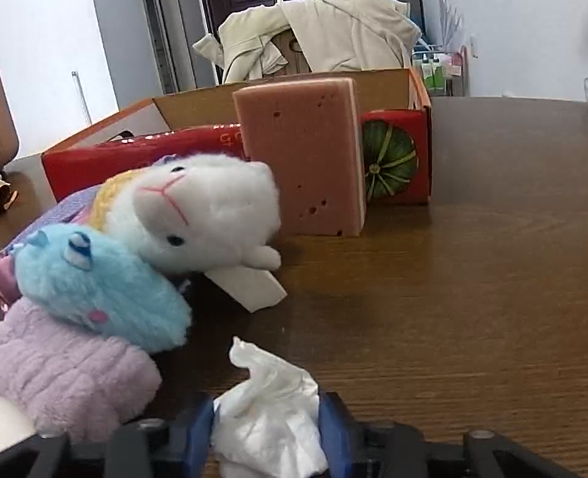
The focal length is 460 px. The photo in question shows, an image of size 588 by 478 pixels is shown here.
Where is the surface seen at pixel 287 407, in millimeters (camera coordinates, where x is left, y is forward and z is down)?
(2, 135, 51)

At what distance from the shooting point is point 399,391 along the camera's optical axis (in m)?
0.18

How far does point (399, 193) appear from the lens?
0.33 metres

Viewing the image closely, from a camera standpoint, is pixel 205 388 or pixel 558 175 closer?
pixel 205 388

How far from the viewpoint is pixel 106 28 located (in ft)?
8.51

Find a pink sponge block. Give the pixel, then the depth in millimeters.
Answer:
(297, 159), 285 millimeters

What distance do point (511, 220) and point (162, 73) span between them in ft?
12.28

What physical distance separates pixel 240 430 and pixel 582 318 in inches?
6.93

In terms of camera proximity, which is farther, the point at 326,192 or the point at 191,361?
the point at 326,192

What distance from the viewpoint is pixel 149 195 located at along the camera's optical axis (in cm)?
16.8

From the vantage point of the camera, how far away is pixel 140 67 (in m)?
3.09

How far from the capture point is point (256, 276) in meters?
0.23

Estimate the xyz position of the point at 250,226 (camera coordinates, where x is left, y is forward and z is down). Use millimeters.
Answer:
(17, 177, -5)

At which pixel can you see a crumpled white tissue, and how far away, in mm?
(266, 410), 134 mm

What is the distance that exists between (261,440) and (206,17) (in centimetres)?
502.7

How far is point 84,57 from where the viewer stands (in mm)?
2586

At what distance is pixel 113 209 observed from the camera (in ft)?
0.63

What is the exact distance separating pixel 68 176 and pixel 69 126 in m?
2.89

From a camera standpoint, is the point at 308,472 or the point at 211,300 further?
the point at 211,300
